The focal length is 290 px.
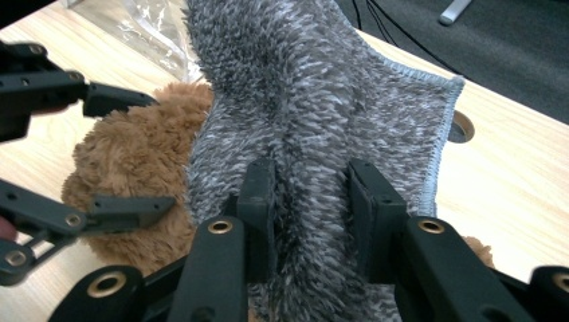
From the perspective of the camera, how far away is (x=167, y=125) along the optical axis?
0.211 m

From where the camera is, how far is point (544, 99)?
1.212m

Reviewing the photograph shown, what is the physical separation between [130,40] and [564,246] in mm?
539

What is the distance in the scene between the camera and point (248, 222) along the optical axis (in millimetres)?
72

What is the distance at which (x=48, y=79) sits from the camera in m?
0.159

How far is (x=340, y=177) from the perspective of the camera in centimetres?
9.1

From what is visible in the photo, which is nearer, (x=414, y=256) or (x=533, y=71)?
(x=414, y=256)

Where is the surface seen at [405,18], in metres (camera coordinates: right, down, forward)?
(0.609, -0.711, 1.444)

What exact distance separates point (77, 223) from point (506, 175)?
1.247 feet

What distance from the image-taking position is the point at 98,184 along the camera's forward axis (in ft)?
0.660

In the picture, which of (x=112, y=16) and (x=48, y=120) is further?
(x=112, y=16)

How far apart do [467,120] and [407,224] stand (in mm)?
342

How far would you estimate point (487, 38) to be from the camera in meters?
1.393

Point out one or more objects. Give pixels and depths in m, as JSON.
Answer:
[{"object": "grey fleece cloth", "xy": [322, 81], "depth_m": 0.088}]

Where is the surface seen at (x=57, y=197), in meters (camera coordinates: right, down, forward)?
(-0.217, 0.036, 0.277)

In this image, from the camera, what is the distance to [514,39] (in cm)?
139.3

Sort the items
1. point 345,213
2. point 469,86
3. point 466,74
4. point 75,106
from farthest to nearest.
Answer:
point 466,74 > point 469,86 > point 75,106 > point 345,213

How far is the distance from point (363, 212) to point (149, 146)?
0.572 feet
